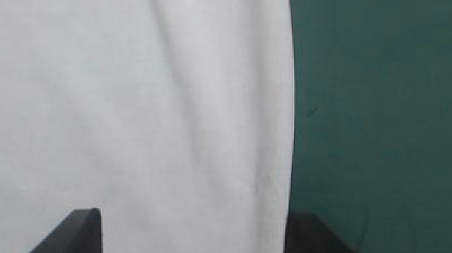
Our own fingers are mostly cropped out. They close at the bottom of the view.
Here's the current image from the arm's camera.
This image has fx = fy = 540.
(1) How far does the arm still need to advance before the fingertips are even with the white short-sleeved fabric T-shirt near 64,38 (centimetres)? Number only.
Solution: 22.9
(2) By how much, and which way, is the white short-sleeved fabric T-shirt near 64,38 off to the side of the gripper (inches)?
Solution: 3.1 left
